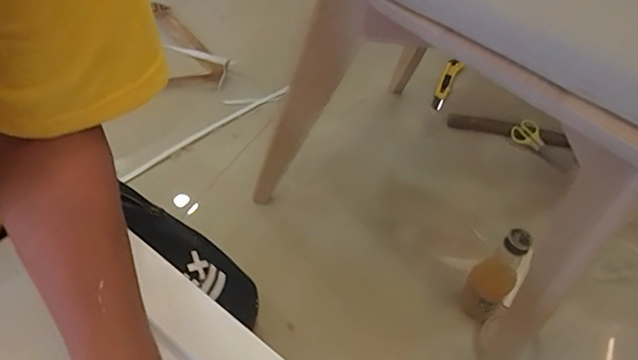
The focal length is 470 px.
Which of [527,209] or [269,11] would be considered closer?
[527,209]

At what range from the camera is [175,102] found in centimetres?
94.5

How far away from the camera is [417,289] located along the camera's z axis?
28.16 inches

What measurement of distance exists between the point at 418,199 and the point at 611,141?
0.493 meters

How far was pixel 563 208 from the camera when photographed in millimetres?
768

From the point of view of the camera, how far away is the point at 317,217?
80.3cm

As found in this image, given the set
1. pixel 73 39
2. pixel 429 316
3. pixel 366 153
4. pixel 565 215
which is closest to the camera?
pixel 73 39

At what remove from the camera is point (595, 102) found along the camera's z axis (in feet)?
1.146

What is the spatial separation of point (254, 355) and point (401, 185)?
1.713ft

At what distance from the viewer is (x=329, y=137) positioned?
0.890 meters

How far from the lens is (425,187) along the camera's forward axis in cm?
82.9

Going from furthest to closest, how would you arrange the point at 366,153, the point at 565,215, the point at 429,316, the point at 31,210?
the point at 366,153, the point at 565,215, the point at 429,316, the point at 31,210

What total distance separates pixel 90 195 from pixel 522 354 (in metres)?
0.603

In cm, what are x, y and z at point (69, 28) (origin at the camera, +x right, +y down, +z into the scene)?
(-15.1, -9.1, 28.5)

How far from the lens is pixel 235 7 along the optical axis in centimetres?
187.7

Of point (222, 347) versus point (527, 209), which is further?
point (527, 209)

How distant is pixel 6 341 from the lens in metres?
0.385

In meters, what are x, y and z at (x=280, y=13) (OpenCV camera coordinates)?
(-0.143, -0.615, 1.742)

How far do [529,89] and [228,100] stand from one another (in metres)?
0.665

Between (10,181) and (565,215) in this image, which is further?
(565,215)

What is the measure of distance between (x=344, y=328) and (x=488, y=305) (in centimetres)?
20.5

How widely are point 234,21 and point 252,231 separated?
1.345 metres

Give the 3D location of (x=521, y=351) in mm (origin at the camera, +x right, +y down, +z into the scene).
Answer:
(285, 242, 664)
